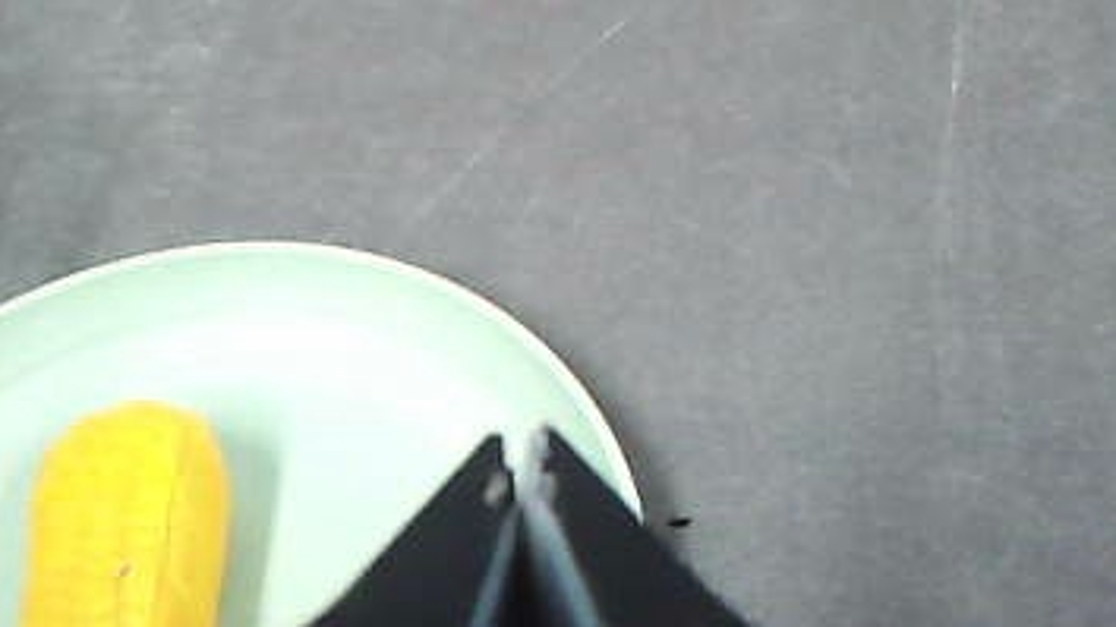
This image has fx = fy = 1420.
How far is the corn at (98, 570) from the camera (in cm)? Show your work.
True size ≈ 3.9 cm
Edge pixels: (31, 563), (222, 585)
Size in the image = √((222 − 31)² + (585 − 563)²) = 192 px
Distance from the camera = focal length × true size / size in the image = 1420 × 3.9 / 192 = 28.8 cm
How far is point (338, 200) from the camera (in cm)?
41.7
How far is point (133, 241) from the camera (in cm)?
41.1
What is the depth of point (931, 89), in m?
0.434
